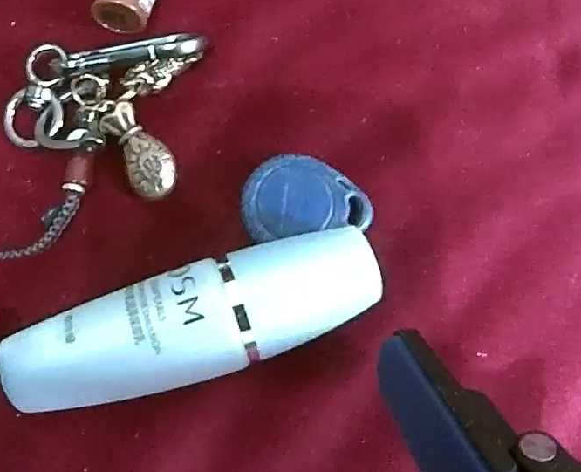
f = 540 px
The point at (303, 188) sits 13.6 cm from the camera.
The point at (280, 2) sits 15.3 cm from the camera.
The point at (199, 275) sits 11.3 cm from the camera.
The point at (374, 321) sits 13.5 cm from the camera.
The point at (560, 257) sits 14.5 cm from the camera.
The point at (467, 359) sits 13.5 cm from the camera.
